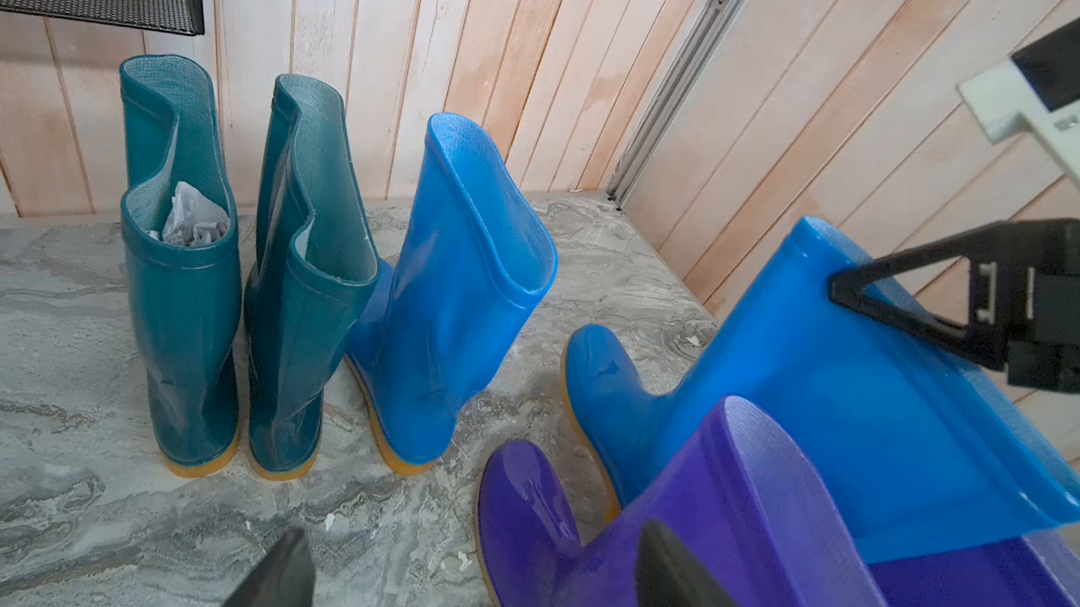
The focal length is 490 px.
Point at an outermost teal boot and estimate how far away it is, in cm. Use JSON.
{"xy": [181, 283], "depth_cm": 22.5}
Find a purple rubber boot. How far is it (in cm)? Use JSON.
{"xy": [740, 496], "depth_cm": 21.5}
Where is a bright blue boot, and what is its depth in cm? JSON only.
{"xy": [942, 472], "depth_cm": 25.1}
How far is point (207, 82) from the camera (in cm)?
28.7
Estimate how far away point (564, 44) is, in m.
0.70
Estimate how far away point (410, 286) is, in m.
0.37
